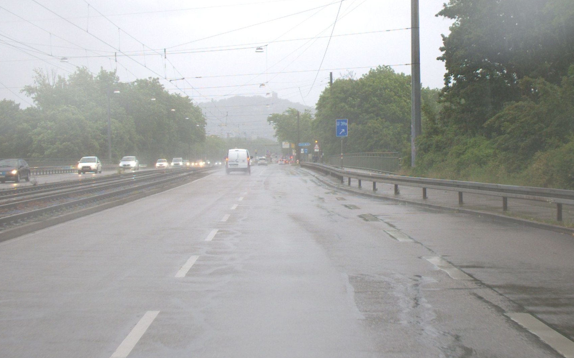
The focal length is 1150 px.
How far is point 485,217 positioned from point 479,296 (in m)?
15.9

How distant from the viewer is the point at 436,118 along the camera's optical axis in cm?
5554

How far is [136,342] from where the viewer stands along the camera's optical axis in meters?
9.44

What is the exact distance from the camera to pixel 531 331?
10.3 metres

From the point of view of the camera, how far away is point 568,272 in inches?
602

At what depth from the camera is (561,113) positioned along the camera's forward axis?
45539 millimetres

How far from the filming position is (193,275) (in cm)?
1440

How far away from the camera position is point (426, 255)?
17.7 meters

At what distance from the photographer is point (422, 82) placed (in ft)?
196

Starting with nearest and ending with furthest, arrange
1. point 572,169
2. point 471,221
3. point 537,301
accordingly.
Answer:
point 537,301 → point 471,221 → point 572,169

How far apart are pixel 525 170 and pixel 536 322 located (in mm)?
29196

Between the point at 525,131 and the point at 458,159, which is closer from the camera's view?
the point at 525,131

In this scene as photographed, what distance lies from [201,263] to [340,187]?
146 ft

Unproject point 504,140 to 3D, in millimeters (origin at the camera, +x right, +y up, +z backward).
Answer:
(8509, 1509, -45086)

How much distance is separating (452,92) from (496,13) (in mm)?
4627

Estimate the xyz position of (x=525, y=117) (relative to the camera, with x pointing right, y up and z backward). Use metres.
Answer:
(8.33, 2.15, -40.19)

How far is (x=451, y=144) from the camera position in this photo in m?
54.9

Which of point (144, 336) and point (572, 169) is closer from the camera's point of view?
point (144, 336)

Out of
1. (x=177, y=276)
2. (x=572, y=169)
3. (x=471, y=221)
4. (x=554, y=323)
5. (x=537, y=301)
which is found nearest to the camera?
(x=554, y=323)

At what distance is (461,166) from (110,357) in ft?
132

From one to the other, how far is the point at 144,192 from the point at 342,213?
73.8 feet

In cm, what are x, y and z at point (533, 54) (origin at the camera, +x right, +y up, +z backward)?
(993, 500, -4633)

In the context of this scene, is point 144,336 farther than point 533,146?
No
